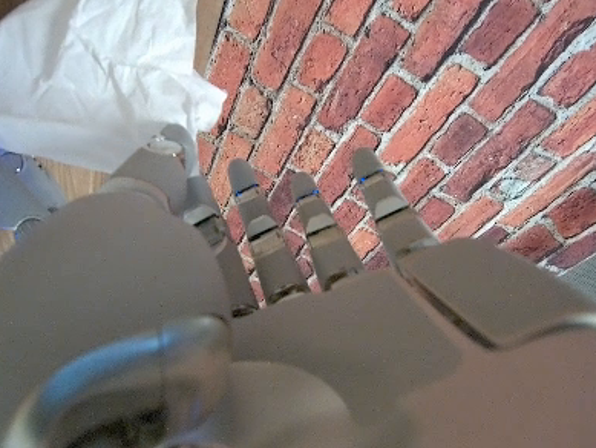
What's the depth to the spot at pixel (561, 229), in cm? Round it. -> 72 cm
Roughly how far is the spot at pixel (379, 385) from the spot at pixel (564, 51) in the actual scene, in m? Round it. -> 0.65 m
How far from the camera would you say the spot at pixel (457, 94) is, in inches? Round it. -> 23 in
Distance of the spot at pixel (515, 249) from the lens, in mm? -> 771 mm
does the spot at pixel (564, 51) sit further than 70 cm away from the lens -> No
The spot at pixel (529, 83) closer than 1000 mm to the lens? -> Yes
